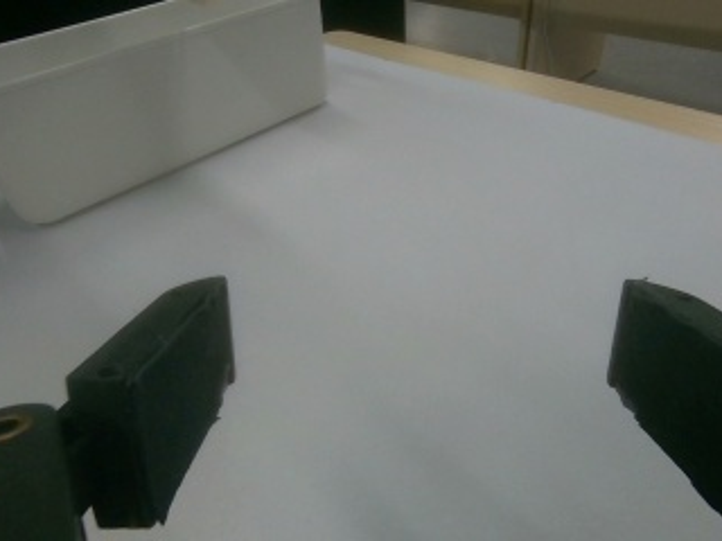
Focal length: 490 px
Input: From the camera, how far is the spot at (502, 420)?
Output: ~0.202 meters
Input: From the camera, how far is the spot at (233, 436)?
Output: ~0.210 meters
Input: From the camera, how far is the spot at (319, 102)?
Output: ~0.437 meters
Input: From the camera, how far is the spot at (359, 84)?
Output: ~0.476 meters
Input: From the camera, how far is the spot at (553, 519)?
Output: ~0.171 meters
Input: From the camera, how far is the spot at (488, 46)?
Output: ~2.495 meters
